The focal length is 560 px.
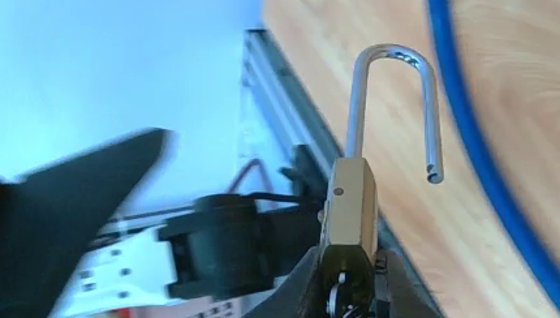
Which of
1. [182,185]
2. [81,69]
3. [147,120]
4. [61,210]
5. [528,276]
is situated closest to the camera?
[61,210]

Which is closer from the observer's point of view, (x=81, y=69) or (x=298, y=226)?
(x=298, y=226)

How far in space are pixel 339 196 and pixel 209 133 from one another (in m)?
0.69

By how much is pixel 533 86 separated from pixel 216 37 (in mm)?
515

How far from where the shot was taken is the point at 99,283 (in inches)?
18.40

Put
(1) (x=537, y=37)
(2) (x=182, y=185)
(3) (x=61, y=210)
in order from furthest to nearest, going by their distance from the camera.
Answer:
(2) (x=182, y=185) > (1) (x=537, y=37) > (3) (x=61, y=210)

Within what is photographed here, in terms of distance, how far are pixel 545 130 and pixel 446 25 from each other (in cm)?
9.6

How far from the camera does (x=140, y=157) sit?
0.20 meters

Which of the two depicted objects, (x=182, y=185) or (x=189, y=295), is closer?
(x=189, y=295)

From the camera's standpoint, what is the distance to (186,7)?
69.1 centimetres

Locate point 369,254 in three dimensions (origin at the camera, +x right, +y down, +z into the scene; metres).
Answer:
(0.021, 0.022, 0.129)

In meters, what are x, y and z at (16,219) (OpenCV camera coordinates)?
(-0.094, 0.022, 0.221)

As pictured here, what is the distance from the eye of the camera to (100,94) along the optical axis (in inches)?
28.81

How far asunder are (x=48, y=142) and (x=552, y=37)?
0.65m

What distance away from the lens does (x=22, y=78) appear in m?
0.69

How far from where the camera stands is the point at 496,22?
288 millimetres

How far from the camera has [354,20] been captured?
449mm

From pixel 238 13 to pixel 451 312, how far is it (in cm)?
47.9

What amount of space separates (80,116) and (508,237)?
1.920 feet

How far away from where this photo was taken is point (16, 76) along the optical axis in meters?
0.69

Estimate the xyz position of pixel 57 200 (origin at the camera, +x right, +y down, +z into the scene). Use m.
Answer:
(-0.077, 0.015, 0.214)

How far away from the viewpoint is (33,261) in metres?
0.20
